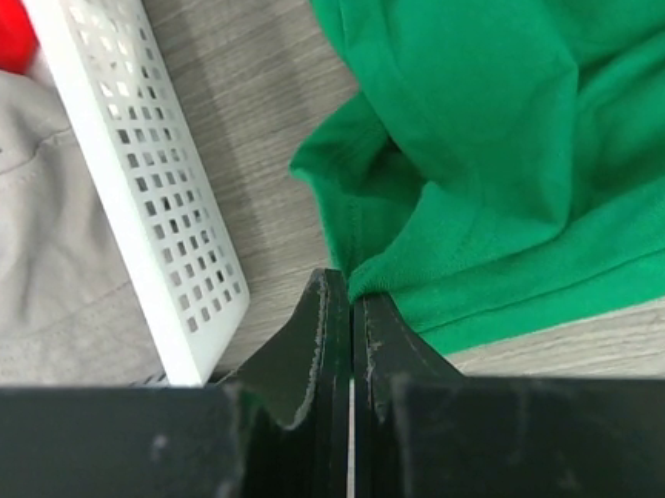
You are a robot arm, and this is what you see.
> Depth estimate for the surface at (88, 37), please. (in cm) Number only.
24
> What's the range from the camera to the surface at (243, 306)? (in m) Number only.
0.32
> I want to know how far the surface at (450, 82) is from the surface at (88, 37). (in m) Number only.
0.14
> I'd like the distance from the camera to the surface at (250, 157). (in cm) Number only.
32
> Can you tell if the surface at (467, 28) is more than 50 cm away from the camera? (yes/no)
no
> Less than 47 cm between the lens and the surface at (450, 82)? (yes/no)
yes
